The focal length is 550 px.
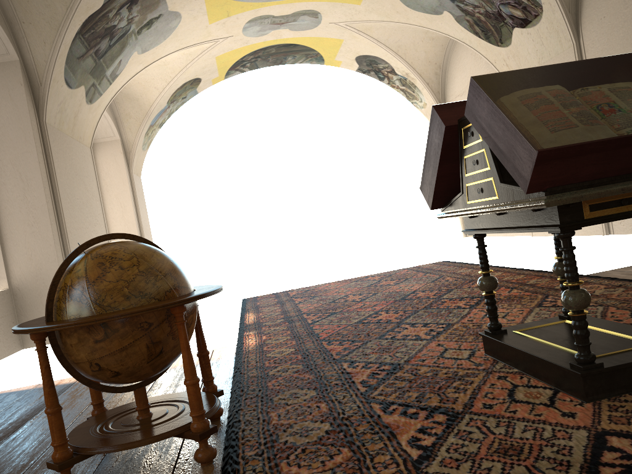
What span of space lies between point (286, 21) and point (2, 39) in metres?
8.72

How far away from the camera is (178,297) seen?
127 inches

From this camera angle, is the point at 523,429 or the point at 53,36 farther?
the point at 53,36

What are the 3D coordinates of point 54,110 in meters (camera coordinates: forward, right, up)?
(10.91, -5.22, 2.73)

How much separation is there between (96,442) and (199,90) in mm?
18159

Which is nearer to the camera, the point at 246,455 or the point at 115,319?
the point at 115,319

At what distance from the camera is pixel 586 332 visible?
10.1 ft

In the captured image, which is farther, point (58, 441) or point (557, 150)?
point (58, 441)

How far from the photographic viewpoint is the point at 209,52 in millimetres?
16786

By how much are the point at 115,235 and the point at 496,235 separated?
15542mm

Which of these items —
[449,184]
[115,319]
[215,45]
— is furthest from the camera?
[215,45]

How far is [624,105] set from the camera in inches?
116

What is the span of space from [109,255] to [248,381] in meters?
2.02

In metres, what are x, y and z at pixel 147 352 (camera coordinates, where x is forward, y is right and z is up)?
(3.20, -0.99, -0.61)

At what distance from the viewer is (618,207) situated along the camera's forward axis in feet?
9.94

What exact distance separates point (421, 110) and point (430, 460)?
19439 mm

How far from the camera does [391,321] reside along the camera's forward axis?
6.35 m

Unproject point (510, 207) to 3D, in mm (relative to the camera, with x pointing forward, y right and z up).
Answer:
(3193, 1133, 235)

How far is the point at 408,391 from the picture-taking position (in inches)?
148

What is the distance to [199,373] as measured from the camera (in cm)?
559

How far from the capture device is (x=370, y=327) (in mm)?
6248

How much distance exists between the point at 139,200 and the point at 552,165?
695 inches

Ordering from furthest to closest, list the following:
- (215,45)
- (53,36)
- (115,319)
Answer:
(215,45), (53,36), (115,319)
